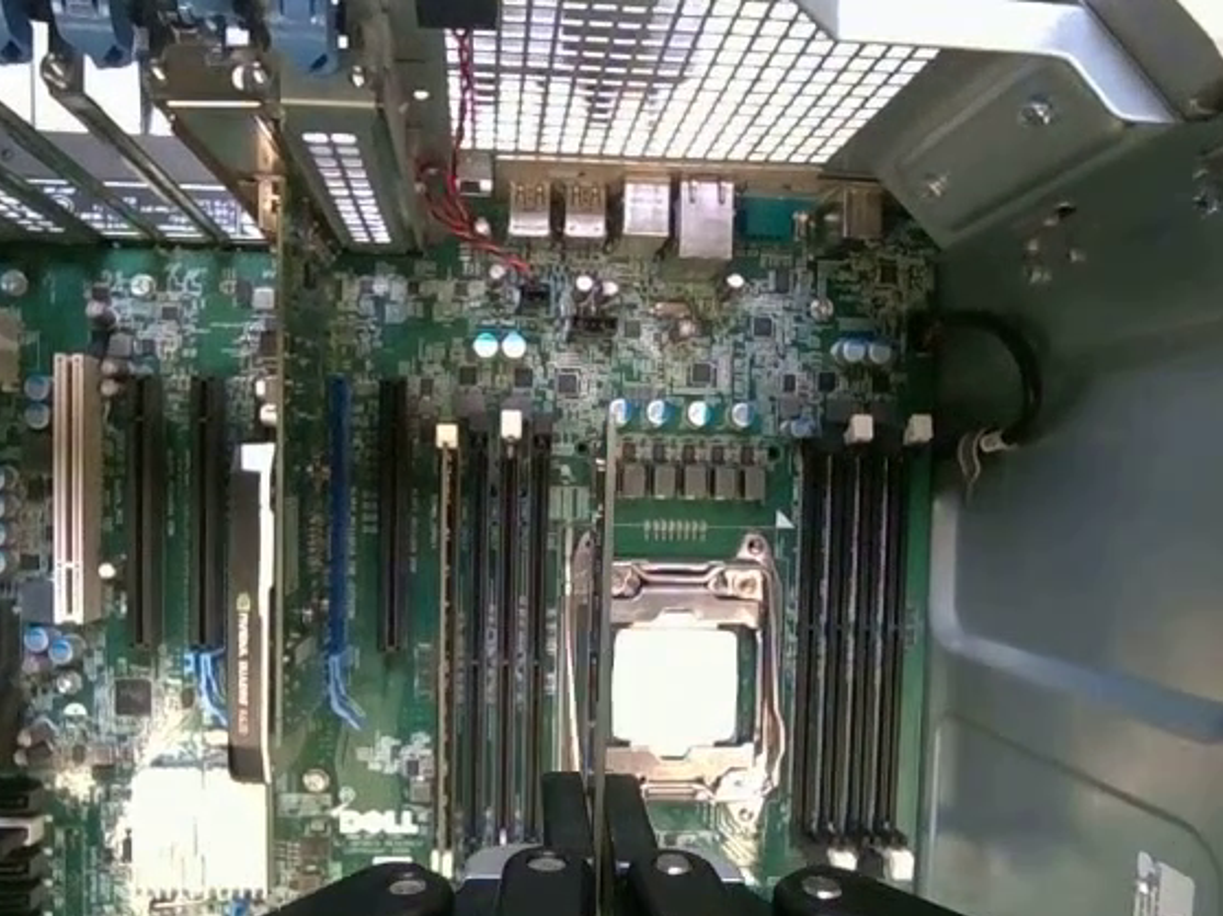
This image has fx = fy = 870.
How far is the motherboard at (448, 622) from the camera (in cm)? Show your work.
Actual span ≈ 30.6 cm
Opposite edges: (25, 627), (924, 617)
Span in the image = √((924 − 25)² + (627 − 617)²) = 899 px
Distance from the camera = focal length × actual span / span in the image = 870 × 30.6 / 899 = 29.6 cm
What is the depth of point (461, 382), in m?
0.29
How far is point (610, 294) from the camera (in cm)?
28.1
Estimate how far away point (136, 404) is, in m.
0.28
